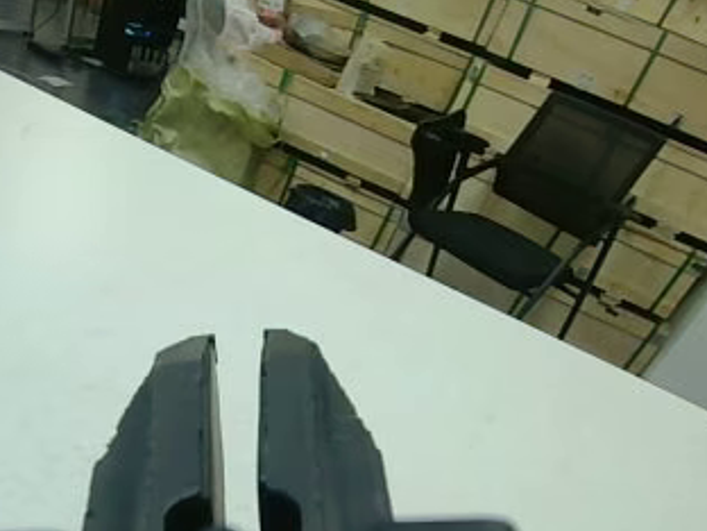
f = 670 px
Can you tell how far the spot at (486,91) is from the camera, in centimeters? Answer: It's roughly 266.3 centimeters from the lens.
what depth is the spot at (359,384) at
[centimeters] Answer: 39.2 centimeters, roughly.
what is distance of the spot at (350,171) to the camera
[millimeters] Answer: 2667 millimeters.
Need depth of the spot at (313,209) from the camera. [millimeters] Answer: I'd say 2627 millimeters.
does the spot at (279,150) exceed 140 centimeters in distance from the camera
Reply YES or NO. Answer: YES
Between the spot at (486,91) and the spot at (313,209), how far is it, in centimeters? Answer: My estimate is 73.1 centimeters.
